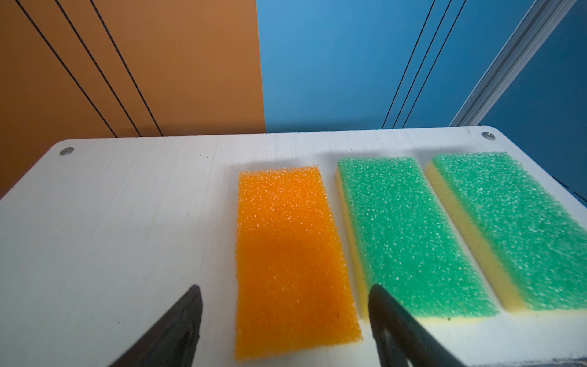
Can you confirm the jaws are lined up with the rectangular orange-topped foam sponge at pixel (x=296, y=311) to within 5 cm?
Yes.
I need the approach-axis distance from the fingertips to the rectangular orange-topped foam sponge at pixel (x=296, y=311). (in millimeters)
Something like 7 mm.
